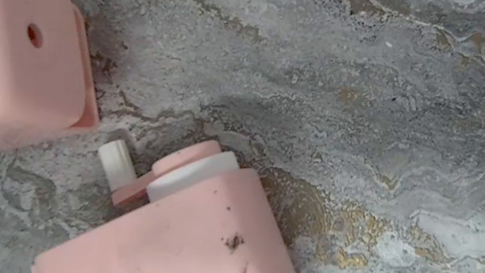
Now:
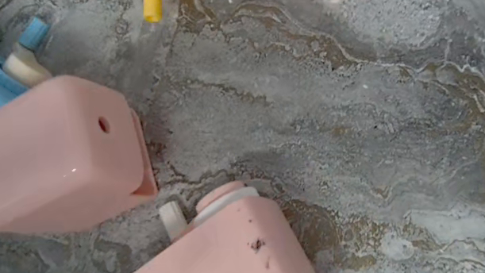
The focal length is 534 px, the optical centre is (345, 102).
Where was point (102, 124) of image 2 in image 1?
[32, 34]
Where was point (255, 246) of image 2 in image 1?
[230, 243]
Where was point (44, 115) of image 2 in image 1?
out of view
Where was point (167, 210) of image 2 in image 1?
[110, 151]
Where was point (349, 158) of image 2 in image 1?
[355, 130]
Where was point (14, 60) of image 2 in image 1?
out of view
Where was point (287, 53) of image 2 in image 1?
out of view
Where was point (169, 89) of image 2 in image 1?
out of view
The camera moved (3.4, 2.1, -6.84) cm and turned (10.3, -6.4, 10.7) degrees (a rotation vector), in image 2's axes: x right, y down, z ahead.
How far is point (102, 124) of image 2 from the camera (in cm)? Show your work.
Same point in image 1: (32, 34)
Lens distortion: small, but non-square pixels can throw off triangulation
Estimated depth ≈ 27.0 cm
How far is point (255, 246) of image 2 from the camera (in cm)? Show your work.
Same point in image 1: (230, 243)
Lens distortion: small, but non-square pixels can throw off triangulation
Estimated depth ≈ 24.1 cm
